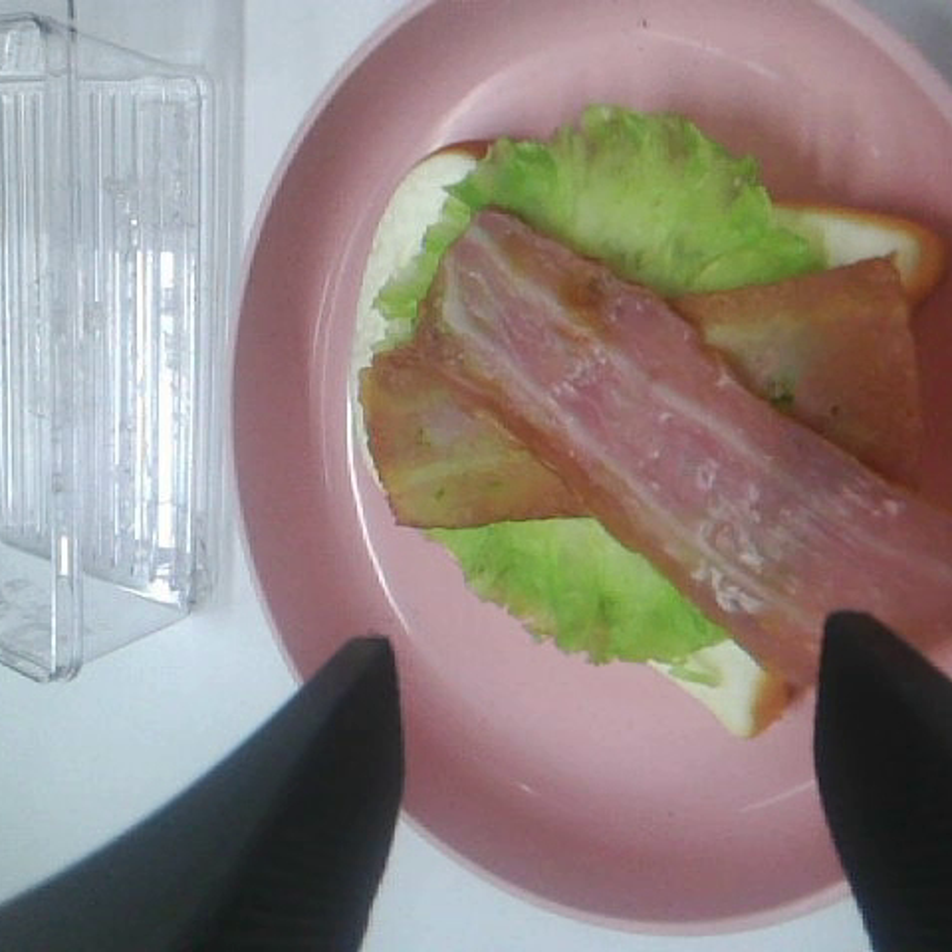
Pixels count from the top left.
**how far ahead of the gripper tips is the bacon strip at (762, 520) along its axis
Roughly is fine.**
Close to 68 mm.

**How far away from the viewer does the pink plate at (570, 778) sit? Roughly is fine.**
The camera is 254 mm from the pink plate at (570, 778).

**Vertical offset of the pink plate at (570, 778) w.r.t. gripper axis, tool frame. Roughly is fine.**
Shift 99 mm down to line up.

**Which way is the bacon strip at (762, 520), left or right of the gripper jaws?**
The bacon strip at (762, 520)? right.

